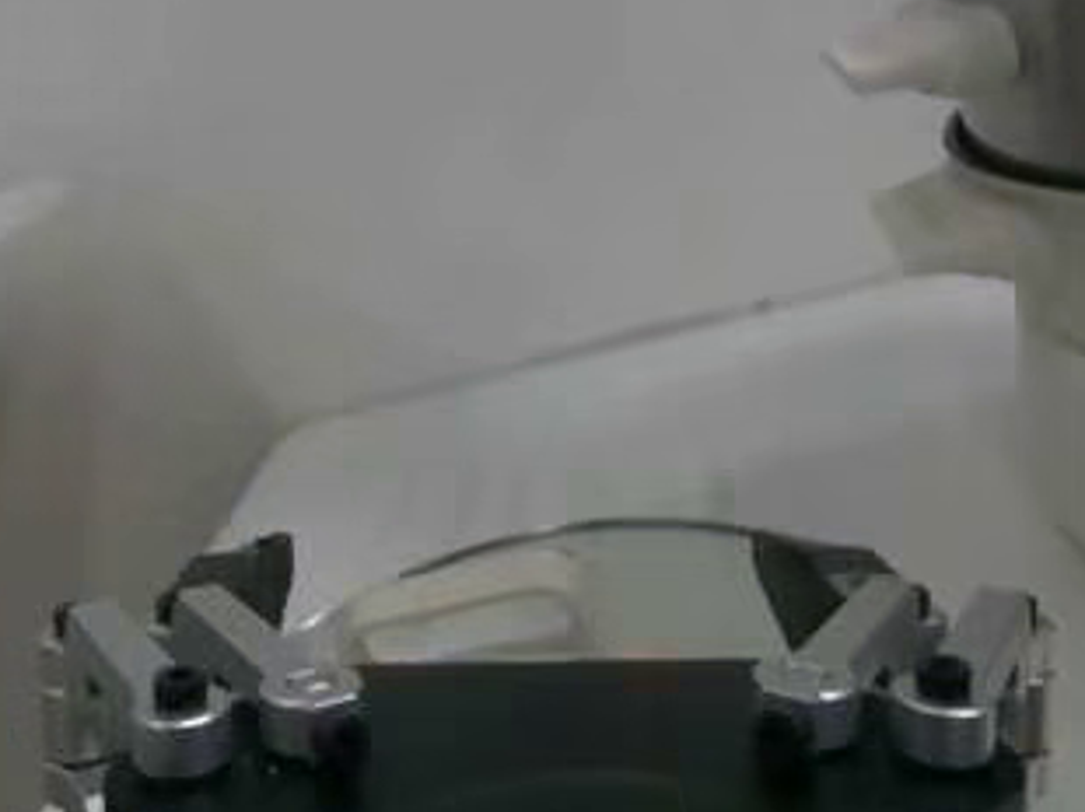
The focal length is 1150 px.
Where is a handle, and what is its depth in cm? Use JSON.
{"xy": [939, 50], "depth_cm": 33.4}
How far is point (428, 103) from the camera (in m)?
0.708
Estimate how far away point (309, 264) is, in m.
0.750
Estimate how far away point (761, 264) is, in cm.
71.4
